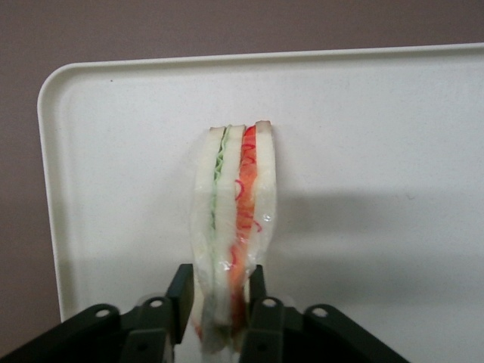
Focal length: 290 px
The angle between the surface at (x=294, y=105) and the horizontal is 1 deg.
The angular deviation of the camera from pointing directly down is 7 deg.
